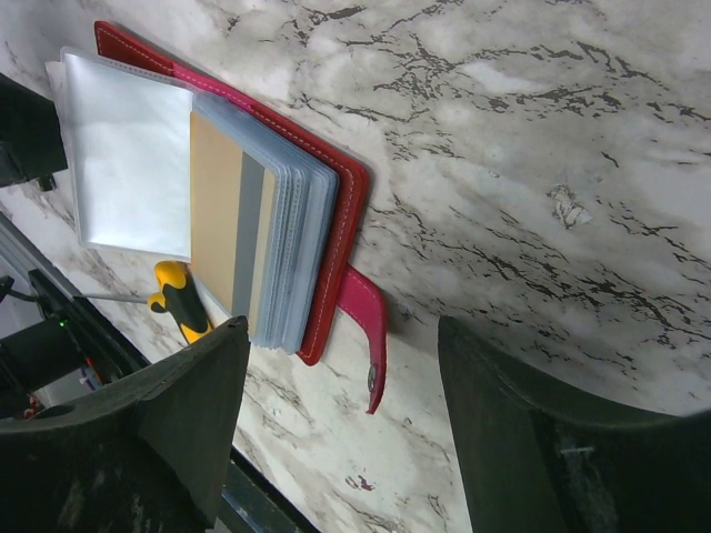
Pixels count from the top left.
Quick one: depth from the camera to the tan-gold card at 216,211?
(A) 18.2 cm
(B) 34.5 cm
(A) 18.2 cm
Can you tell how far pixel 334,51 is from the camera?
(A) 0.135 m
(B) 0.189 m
(A) 0.135 m
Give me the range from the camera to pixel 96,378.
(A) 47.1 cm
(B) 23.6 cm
(A) 47.1 cm
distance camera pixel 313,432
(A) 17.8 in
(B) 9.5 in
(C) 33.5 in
(B) 9.5 in
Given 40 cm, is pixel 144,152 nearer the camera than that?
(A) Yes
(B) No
(A) Yes
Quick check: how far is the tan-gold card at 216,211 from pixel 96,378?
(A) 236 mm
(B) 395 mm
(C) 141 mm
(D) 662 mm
(B) 395 mm
